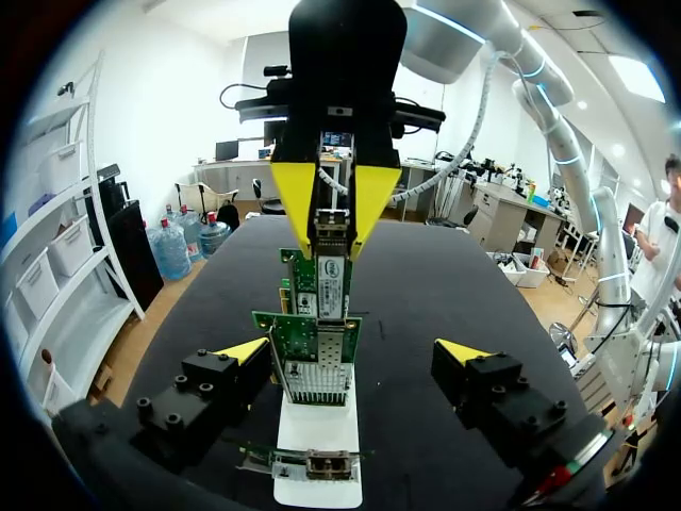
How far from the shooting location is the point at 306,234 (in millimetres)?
92

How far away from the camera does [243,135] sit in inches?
97.03

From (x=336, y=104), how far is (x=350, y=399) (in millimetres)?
270

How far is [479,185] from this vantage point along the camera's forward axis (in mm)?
1727

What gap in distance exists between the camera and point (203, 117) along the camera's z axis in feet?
6.24

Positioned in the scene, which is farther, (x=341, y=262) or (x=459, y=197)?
(x=459, y=197)

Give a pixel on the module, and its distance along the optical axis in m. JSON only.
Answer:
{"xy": [331, 228], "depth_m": 0.091}

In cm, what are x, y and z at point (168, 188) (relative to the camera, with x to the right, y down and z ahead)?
(-189.7, -74.2, 166.4)

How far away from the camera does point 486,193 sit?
5.388 ft

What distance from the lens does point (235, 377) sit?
0.07 meters

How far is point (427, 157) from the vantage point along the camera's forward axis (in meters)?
2.55

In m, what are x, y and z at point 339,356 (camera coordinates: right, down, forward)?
(-0.007, 0.061, 0.134)

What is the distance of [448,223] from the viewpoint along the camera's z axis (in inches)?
69.65

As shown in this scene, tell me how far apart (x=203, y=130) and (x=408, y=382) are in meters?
3.14

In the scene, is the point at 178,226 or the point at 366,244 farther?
the point at 178,226

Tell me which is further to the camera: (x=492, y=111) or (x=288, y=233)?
(x=492, y=111)

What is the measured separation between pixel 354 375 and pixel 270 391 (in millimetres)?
102

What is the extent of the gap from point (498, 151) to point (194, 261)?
12.334 ft
